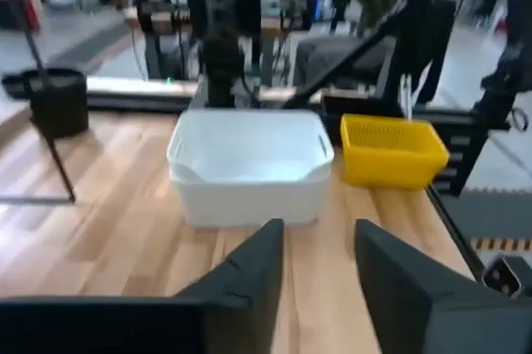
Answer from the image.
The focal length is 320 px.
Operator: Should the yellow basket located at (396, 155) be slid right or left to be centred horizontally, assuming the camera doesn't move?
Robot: left
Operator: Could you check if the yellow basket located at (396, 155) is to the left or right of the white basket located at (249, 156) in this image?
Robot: right
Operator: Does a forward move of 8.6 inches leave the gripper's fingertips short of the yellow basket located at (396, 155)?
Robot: Yes.
